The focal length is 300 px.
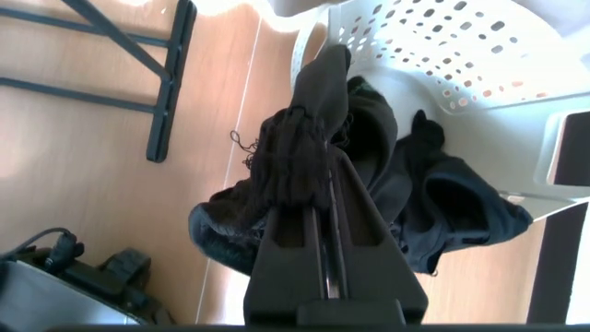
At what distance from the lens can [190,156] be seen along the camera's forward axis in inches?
28.82

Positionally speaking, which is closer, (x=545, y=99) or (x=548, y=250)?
(x=545, y=99)

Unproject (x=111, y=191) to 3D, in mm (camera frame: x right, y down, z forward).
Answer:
(-451, 58, 724)

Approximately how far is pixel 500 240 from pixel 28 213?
0.986m

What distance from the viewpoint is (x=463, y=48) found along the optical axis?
552 mm

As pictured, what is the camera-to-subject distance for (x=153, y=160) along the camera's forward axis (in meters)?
0.703

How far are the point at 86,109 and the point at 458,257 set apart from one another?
3.300 ft

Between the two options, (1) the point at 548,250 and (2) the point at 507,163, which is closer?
(2) the point at 507,163

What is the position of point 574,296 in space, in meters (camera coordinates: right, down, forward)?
(0.639, 0.294, 0.677)

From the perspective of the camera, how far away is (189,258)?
72.9cm

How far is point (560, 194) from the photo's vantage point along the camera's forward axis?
1.367 feet

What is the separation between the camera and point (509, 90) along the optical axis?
0.528 metres

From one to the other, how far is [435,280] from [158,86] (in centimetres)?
85.0

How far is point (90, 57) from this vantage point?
2.377ft

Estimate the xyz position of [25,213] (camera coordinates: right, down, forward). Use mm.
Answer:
(-659, 112, 716)

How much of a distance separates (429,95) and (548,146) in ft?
0.948

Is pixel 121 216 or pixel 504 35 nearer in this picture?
pixel 504 35

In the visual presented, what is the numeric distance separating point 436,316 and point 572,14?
27.47 inches

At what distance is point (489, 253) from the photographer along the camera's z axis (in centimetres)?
76.5

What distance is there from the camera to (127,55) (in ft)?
2.389

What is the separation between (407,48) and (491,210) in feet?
1.217
